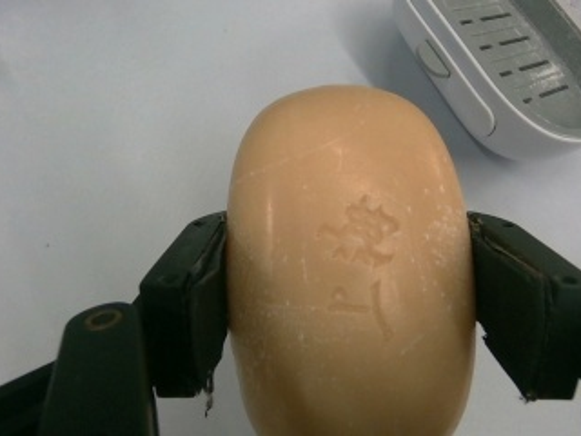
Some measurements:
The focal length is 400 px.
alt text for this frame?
A gripper with black fingers holds a smooth, rounded orange-tan object over a pale surface.
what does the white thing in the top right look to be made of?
Its white casing looks like plastic.
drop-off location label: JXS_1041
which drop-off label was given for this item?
The drop-off label is JXS_1041.
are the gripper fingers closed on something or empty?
They're closed on an object, with one finger pressed against each side.
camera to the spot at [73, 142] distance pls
About 20.0cm.
